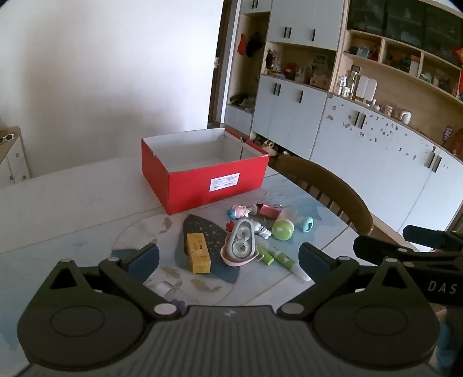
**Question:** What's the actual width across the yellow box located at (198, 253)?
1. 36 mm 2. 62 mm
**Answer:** 1

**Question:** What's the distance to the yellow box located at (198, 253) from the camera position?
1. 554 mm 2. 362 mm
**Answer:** 2

